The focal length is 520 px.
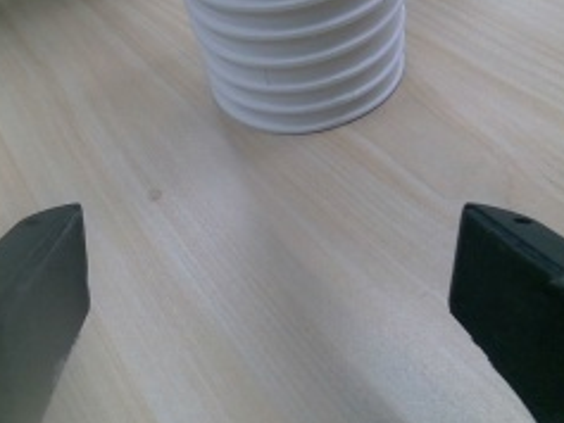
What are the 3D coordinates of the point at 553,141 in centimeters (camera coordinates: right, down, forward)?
(9.7, -2.5, 19.6)

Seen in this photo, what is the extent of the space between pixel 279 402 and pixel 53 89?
19.8 centimetres

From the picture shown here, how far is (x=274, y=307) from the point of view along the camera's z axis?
0.172 metres

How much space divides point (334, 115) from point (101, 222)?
10.3 centimetres

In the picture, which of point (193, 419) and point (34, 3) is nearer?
point (193, 419)

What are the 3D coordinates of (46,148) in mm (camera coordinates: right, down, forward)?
(-111, -30, 232)

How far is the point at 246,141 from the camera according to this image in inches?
8.55

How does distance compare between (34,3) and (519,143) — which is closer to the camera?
(519,143)

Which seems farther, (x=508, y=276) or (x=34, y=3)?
(x=34, y=3)

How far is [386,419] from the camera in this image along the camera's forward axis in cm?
15.0

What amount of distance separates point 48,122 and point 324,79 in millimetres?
139

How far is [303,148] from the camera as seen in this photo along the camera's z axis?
0.691 ft

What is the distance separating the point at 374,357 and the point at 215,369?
49 mm

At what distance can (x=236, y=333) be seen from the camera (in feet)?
0.553

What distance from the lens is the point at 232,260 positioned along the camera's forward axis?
18.5 cm

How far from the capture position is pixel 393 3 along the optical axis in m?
0.189

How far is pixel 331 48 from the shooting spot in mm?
185

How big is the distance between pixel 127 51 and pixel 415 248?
0.601ft

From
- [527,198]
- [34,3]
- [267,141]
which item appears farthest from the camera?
[34,3]

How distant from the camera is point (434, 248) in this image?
178mm

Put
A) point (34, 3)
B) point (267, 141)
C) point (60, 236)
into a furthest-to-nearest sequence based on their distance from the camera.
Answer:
point (34, 3)
point (267, 141)
point (60, 236)

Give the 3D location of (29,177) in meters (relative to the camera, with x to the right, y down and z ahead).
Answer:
(-0.114, -0.016, 0.222)

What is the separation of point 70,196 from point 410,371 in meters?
0.149
